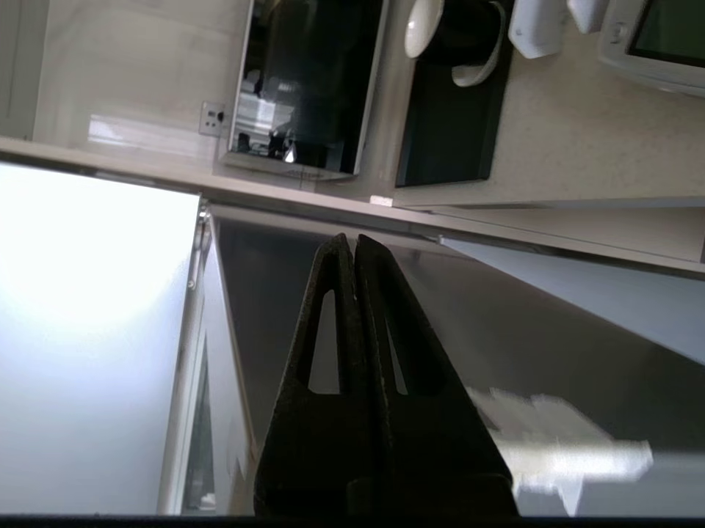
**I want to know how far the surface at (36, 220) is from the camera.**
600 mm

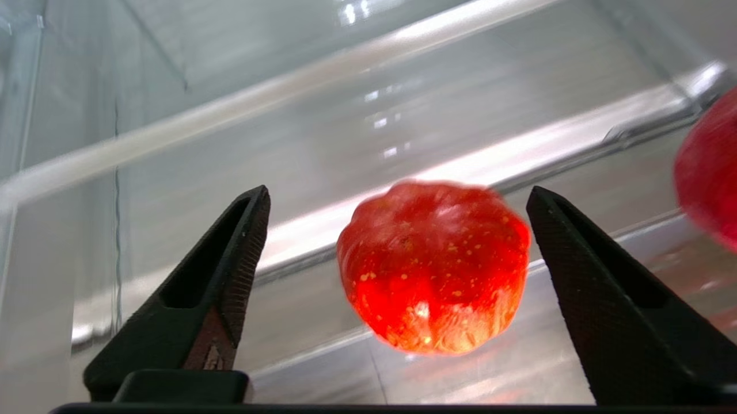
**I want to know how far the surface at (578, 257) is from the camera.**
92 mm

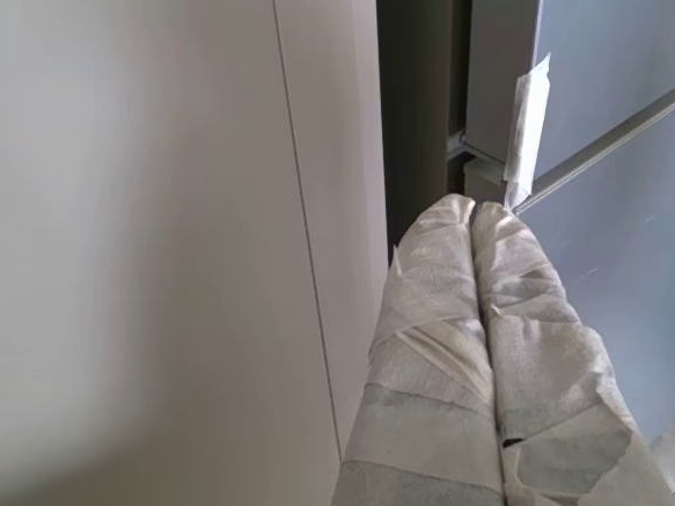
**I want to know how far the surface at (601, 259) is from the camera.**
613 mm

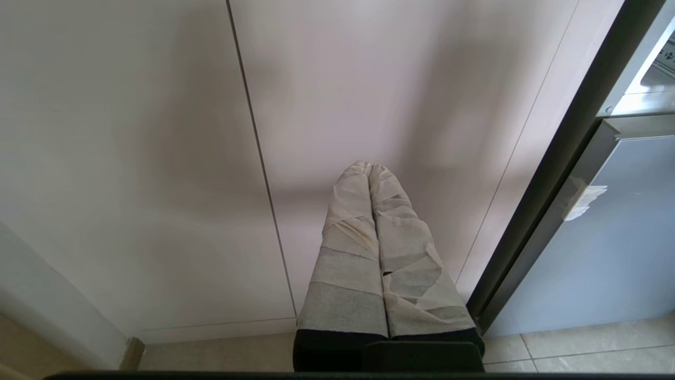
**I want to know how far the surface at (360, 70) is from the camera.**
496 mm

